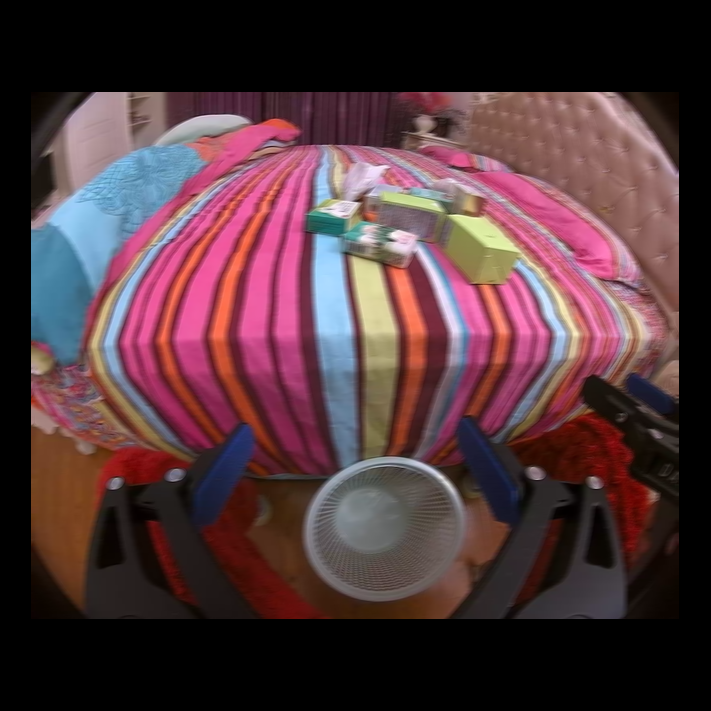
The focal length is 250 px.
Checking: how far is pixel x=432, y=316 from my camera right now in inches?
Estimated at 8.5 inches.

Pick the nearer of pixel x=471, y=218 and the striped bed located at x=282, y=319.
The striped bed located at x=282, y=319 is in front.

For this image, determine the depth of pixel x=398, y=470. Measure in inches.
Close to 15.1 inches.

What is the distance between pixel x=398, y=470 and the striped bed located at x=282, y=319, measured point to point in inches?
Best guess: 12.5 inches.

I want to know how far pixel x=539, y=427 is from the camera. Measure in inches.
Roughly 13.8 inches from the viewpoint.

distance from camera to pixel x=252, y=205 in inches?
13.8 inches, roughly.

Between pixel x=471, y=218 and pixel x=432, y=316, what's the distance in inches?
That's roughly 6.1 inches.

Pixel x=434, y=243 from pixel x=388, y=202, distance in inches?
My estimate is 3.2 inches.

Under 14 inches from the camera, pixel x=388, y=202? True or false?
True.

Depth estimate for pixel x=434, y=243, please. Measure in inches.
11.3 inches or so.

